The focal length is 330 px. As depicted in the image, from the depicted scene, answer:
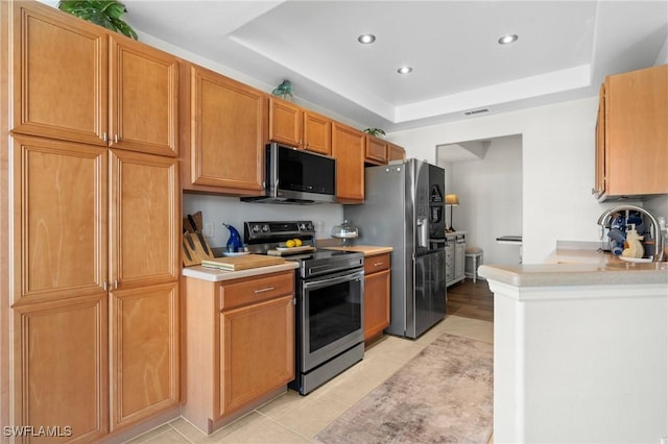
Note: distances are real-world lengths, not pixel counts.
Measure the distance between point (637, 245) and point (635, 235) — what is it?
0.28 ft

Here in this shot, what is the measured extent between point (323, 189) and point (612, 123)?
6.94 ft

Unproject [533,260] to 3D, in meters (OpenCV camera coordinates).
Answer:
(2.22, 0.42, 3.63)

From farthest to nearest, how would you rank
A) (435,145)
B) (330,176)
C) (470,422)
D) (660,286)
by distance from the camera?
1. (435,145)
2. (330,176)
3. (470,422)
4. (660,286)

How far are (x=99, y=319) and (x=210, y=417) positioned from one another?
2.63 ft

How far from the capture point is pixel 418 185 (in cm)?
338

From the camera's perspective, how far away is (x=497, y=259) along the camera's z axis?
21.6 feet

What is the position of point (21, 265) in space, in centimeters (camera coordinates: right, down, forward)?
(-134, 19, 141)

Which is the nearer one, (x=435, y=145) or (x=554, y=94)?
(x=554, y=94)

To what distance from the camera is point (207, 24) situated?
213 cm

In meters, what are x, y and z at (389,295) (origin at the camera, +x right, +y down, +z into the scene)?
(0.59, 0.77, 3.43)

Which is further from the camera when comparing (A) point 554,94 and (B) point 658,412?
(A) point 554,94

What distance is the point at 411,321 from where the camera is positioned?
337 cm

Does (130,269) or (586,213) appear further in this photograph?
(586,213)

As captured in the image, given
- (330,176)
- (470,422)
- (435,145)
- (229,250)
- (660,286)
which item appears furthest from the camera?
(435,145)

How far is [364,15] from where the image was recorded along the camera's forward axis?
2.31 m

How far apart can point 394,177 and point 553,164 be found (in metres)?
1.76

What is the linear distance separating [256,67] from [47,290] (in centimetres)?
217

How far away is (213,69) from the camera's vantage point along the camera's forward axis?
8.78ft

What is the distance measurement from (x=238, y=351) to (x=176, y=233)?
79 centimetres

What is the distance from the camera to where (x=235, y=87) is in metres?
2.27

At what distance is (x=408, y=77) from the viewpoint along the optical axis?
3344mm

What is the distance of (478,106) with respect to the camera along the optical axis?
143 inches
